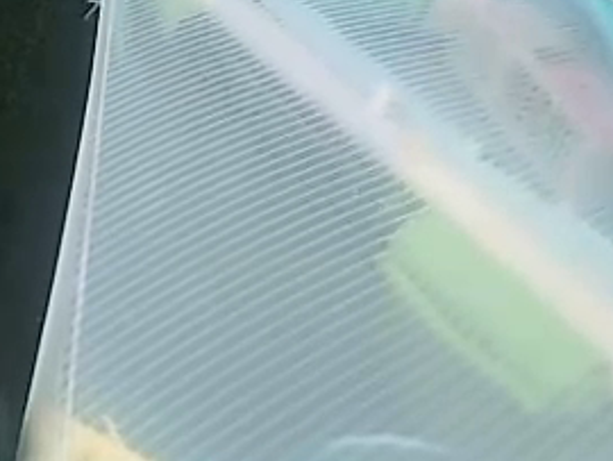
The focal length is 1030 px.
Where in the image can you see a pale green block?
(496, 309)

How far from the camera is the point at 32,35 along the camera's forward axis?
0.866ft

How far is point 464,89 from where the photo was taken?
0.24 meters

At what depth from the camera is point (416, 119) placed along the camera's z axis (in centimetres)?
23.0

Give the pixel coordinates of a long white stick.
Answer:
(439, 180)

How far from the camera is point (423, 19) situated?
255 millimetres

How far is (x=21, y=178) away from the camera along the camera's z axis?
0.852 ft

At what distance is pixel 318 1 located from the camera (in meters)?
0.25

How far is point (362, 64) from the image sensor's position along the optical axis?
23.8 cm
